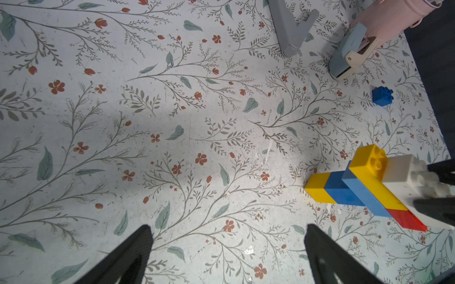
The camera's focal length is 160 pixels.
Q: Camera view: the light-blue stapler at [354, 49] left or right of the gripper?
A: I'd say right.
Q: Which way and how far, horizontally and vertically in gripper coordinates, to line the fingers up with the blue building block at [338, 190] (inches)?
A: The gripper should go 6.0 in to the right and 2.6 in down.
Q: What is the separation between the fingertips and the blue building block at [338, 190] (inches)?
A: I estimate 7.7 in.
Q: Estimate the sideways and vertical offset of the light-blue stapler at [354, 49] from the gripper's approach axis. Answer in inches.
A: The sideways and vertical offset from the gripper's axis to the light-blue stapler at [354, 49] is 10.5 in to the right and 3.9 in up.
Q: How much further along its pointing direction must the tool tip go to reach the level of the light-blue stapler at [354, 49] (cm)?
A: Looks like 31.7 cm.
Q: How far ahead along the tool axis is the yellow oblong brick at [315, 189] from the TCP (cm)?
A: About 13.1 cm along the axis.
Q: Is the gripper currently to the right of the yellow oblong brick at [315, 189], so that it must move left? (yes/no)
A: No.
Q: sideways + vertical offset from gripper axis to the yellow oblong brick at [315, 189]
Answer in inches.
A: The sideways and vertical offset from the gripper's axis to the yellow oblong brick at [315, 189] is 5.5 in to the right and 3.5 in down.
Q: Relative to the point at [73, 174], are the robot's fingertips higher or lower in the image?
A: In the image, the robot's fingertips appear lower than the point at [73, 174].
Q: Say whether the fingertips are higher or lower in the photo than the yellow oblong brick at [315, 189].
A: The fingertips are lower in the photo.
